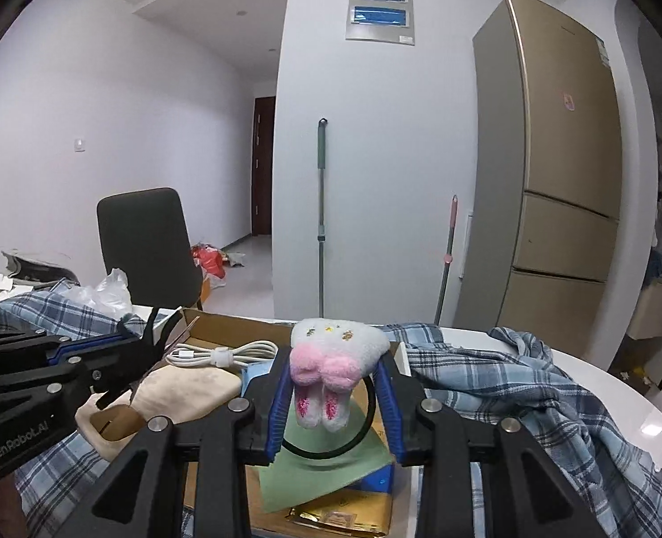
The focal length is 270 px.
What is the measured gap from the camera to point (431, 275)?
1270 millimetres

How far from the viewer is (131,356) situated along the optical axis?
11.5 centimetres

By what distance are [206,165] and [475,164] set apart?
8.668ft

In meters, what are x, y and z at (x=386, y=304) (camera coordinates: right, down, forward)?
(0.278, 0.175, 1.341)

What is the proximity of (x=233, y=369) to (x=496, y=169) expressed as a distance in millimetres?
1079

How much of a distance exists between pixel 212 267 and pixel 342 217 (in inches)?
59.12

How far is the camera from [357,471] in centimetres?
10.3

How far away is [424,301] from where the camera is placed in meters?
1.311

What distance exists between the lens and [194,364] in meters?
0.215

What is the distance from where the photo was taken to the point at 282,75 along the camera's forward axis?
3.497ft

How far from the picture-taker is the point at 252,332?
0.263 m

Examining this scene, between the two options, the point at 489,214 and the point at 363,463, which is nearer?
the point at 363,463

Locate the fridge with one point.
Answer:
[559, 164]

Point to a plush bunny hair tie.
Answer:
(336,357)

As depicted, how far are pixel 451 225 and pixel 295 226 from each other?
2.330 feet

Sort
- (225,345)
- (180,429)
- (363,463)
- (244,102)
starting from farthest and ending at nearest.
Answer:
(244,102) > (225,345) > (363,463) > (180,429)

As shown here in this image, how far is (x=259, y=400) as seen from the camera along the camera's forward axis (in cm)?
8.0

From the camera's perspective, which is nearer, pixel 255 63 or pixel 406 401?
pixel 406 401

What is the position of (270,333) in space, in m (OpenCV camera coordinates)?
(-0.060, 0.063, 0.260)

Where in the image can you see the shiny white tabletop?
(635, 400)
